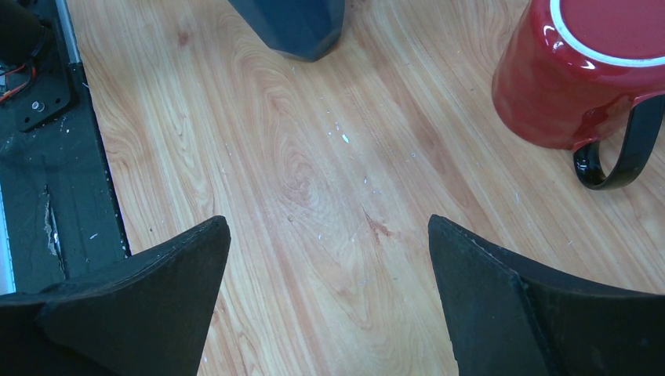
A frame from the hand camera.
Operator: whats the distance gripper tips -> the black handle
[centimeters] Leave out the unit.
Robot: 16.2
Operator: find the forward offset of the red mug from the fingertips along the approach axis
[centimeters] Leave out the unit.
Robot: 5.9
Operator: Sideways distance, fingertips to the red mug (centimeters)? Leave out the unit. Count right as positive.
Robot: 12.5
